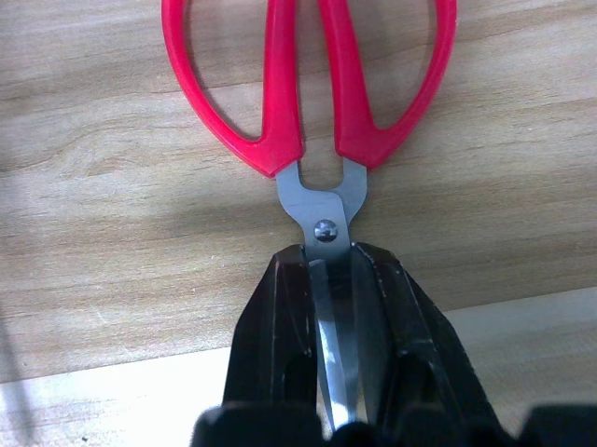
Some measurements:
Along the camera's viewing axis, the surface at (83, 401) is 0.11 meters out.
The range from the camera to the red-handled scissors located at (282, 93) is 0.11 meters.
The red-handled scissors located at (282, 93) lie at a distance from the surface at (482, 38) of about 0.07 meters.
The camera depth at the surface at (482, 38) is 0.11 meters.
The camera is separated from the surface at (50, 25) by 0.12 meters.
